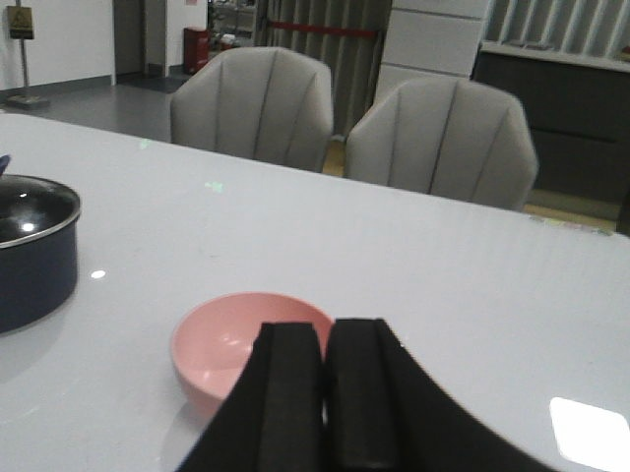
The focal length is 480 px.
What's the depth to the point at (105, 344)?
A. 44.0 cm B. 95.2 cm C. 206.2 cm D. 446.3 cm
A.

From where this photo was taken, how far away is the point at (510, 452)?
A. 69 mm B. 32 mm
A.

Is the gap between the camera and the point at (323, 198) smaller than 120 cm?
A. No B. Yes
B.

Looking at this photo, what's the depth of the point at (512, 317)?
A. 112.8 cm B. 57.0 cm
B.

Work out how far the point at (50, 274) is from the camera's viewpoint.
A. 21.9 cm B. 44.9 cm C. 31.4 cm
B.

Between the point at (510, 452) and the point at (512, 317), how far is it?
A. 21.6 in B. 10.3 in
A.

